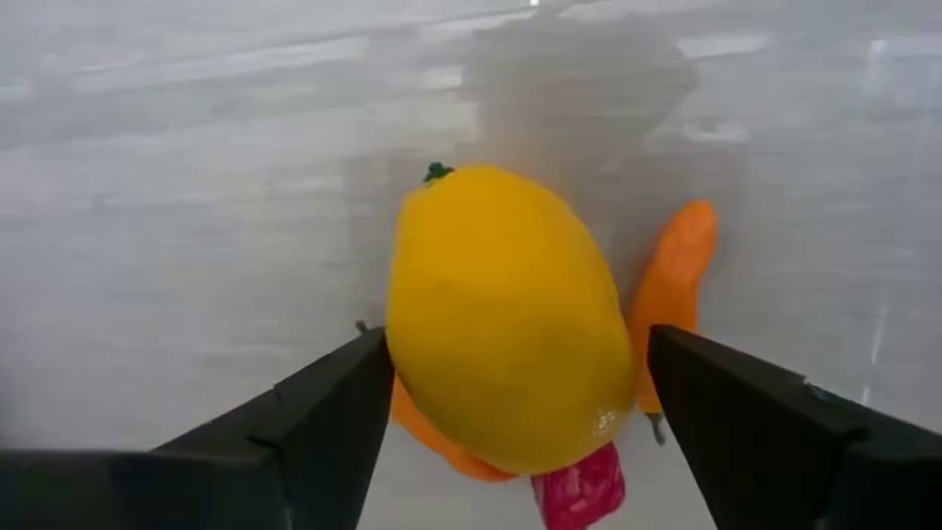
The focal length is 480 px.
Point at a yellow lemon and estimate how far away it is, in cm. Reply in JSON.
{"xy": [507, 318], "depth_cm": 9.0}
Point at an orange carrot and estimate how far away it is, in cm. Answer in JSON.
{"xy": [670, 295], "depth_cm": 11.6}
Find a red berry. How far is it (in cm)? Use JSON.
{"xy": [580, 486], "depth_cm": 12.1}
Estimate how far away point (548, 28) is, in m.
0.103
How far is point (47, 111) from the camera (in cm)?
11.8
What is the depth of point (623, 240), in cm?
11.9
